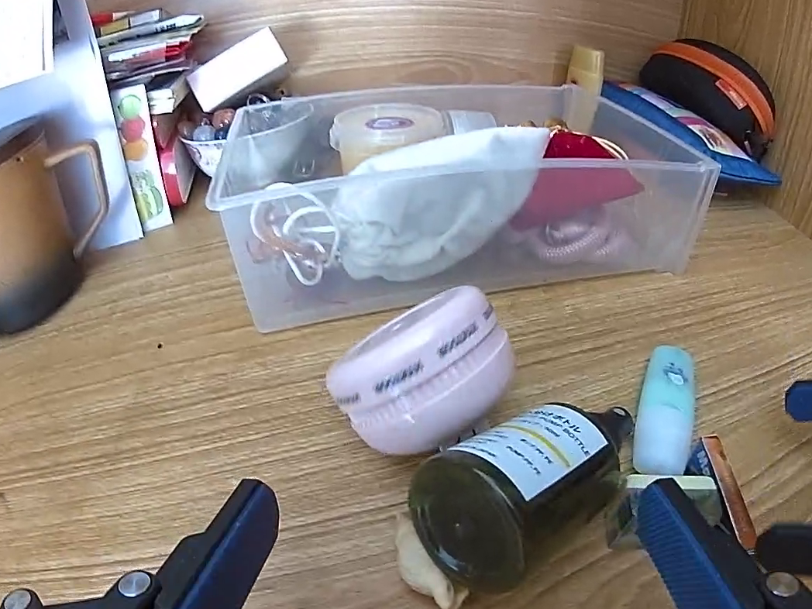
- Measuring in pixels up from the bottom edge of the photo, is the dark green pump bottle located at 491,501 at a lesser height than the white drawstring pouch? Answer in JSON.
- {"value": "yes"}
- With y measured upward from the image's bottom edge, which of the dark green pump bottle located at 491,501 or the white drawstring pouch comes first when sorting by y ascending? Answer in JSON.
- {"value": "the dark green pump bottle"}
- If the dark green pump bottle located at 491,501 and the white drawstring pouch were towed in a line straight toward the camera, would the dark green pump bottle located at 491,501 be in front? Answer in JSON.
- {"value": "yes"}
